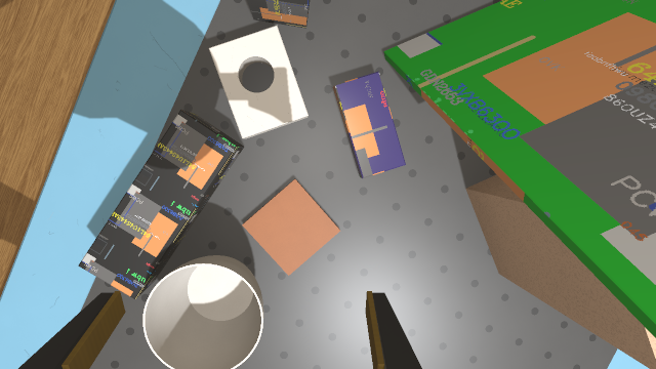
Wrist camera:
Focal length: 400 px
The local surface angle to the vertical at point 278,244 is 90 degrees.
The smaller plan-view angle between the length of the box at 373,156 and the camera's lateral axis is 73 degrees.
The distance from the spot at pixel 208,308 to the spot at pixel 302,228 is 8.9cm.
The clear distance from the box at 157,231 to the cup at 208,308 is 1.0cm.
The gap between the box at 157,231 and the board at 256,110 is 0.5cm.
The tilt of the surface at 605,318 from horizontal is 90 degrees.
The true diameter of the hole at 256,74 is 2.3cm.
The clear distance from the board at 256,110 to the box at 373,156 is 2.3cm.
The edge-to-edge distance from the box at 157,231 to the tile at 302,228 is 2.9cm.
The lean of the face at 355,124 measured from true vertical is 90 degrees.
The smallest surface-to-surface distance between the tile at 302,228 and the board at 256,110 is 3.8cm.
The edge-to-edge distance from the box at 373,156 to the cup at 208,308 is 9.8cm.
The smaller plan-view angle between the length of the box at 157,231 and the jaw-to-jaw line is 56 degrees.
